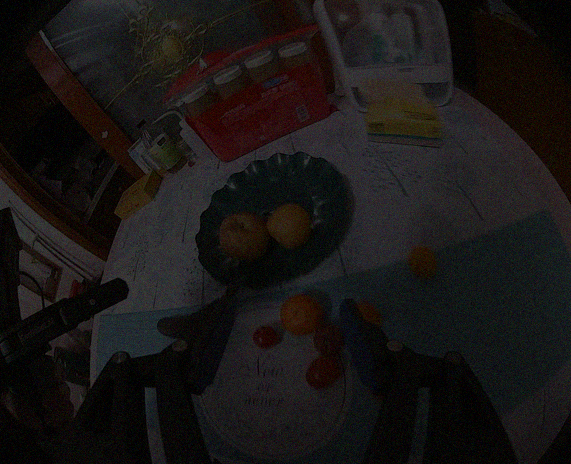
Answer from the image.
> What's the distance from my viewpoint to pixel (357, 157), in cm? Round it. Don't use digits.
Thirty-three centimetres.
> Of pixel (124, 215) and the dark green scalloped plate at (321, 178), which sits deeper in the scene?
Pixel (124, 215).
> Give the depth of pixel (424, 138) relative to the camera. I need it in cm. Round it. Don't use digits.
Twenty-eight centimetres.
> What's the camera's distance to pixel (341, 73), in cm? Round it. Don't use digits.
Thirty-two centimetres.
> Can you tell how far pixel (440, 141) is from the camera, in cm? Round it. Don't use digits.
Twenty-six centimetres.
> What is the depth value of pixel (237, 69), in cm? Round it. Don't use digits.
Twenty-nine centimetres.
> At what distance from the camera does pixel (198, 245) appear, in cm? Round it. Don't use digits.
Thirty-two centimetres.
